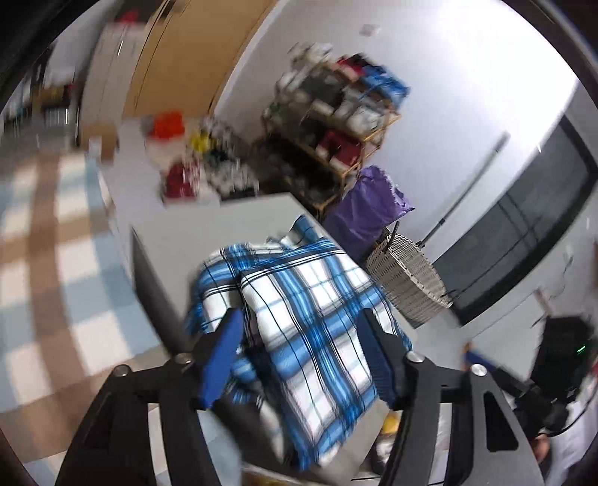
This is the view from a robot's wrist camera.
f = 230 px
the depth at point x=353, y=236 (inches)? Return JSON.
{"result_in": 40.0}

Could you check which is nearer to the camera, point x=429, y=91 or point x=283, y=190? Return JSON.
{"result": "point x=429, y=91"}

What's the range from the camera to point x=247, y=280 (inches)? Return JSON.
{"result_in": 8.7}

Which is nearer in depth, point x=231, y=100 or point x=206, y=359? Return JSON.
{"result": "point x=206, y=359"}

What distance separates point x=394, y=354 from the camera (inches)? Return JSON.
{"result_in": 3.5}

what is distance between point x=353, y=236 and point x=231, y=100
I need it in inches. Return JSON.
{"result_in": 59.3}

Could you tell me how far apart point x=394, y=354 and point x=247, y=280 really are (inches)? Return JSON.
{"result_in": 6.3}

